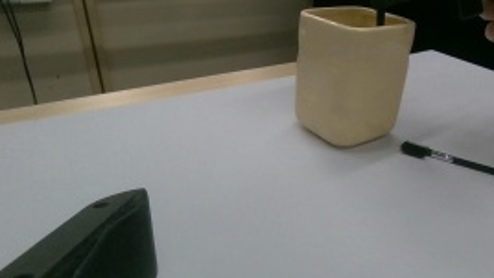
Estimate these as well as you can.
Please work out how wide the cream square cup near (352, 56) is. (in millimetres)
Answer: 96
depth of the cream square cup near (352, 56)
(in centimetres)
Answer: 32.1
